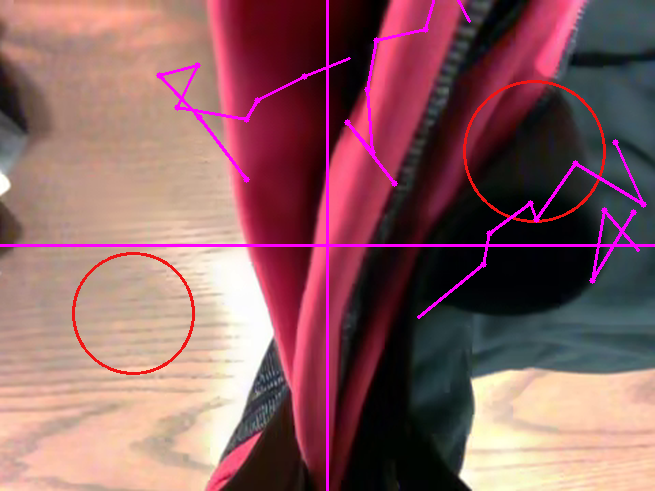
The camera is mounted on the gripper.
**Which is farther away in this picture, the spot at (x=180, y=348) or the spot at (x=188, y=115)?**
the spot at (x=180, y=348)

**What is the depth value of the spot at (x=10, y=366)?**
approx. 24.2 centimeters

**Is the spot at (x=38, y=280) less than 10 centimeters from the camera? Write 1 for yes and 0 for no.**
0

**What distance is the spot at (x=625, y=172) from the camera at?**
approx. 22.3 centimeters

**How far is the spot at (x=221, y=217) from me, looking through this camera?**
approx. 22.2 centimeters

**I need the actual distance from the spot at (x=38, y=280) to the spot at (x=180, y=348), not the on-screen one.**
approx. 7.8 centimeters

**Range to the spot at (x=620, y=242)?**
approx. 23.1 centimeters

